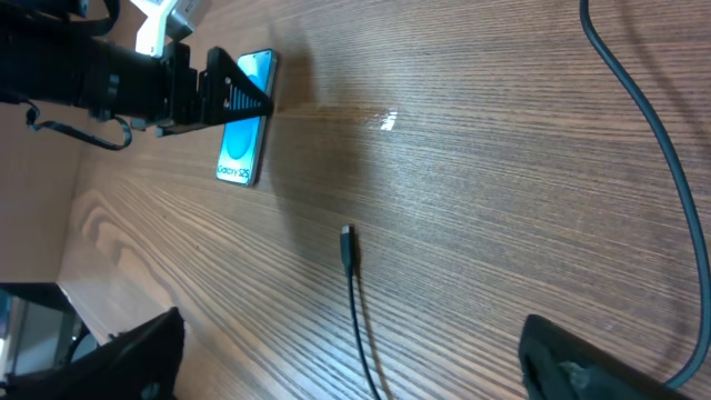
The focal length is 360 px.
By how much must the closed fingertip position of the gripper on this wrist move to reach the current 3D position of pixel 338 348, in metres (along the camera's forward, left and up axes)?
(0.190, 0.011, -0.083)

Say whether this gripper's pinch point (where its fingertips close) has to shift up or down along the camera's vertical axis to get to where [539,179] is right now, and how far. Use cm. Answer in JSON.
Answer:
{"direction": "up", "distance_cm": 4.6}

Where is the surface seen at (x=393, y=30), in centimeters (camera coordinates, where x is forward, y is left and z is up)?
(28.6, -3.3, 13.4)

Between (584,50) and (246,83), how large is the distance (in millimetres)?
263

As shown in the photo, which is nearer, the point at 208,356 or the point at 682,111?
the point at 682,111

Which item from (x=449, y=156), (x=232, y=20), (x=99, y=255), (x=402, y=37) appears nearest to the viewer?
(x=449, y=156)

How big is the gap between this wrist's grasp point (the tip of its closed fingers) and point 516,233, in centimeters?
15.3

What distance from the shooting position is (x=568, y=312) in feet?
0.626

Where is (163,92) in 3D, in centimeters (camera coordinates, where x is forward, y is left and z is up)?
(29.7, 15.6, 8.8)

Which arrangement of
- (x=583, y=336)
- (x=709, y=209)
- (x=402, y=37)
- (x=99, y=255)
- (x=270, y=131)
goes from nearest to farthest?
(x=709, y=209), (x=583, y=336), (x=402, y=37), (x=270, y=131), (x=99, y=255)

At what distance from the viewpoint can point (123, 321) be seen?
552mm

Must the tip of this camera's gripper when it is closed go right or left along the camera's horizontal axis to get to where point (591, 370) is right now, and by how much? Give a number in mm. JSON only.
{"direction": "right", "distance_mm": 45}

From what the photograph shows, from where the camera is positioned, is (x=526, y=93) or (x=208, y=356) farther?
(x=208, y=356)

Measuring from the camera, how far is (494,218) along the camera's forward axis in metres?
0.220

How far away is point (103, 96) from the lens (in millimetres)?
273

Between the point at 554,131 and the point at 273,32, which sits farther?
the point at 273,32

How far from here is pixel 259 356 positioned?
34.4 centimetres

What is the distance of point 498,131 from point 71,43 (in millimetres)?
301

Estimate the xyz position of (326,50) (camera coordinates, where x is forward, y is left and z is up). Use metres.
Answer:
(0.333, 0.024, 0.138)

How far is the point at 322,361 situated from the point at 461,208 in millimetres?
169

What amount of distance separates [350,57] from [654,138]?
224mm

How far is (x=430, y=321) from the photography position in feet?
0.784

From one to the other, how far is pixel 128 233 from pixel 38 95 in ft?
1.217

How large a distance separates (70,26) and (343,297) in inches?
11.15

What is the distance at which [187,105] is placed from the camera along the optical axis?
0.976 feet

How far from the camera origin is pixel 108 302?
0.599 metres

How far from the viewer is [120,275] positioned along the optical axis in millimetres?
581
